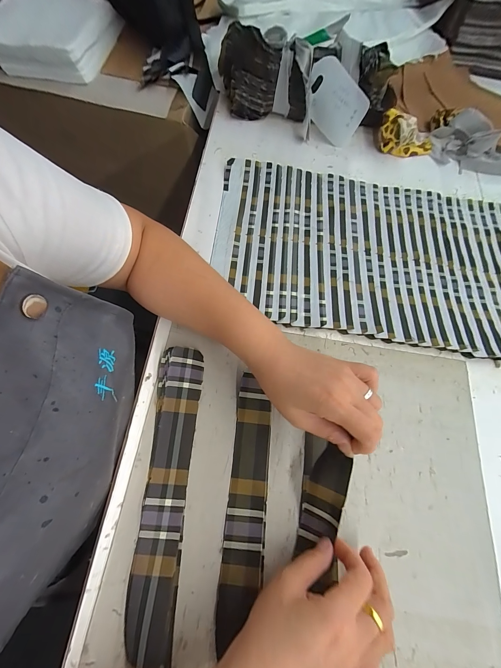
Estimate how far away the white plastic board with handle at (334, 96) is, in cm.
42.9
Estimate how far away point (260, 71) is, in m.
0.40
